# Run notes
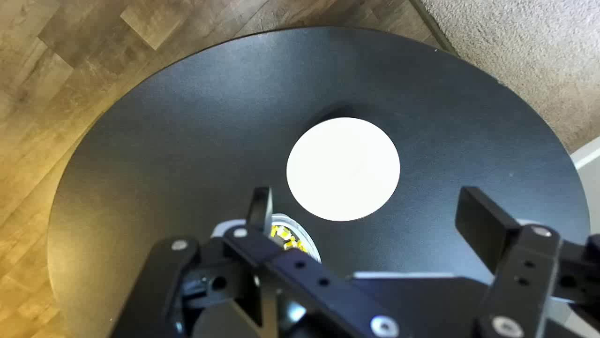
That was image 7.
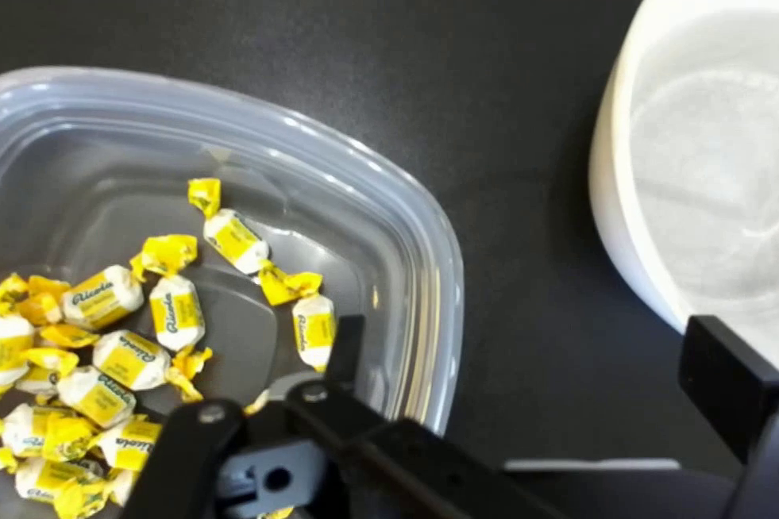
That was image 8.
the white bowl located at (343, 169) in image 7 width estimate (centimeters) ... 17.7
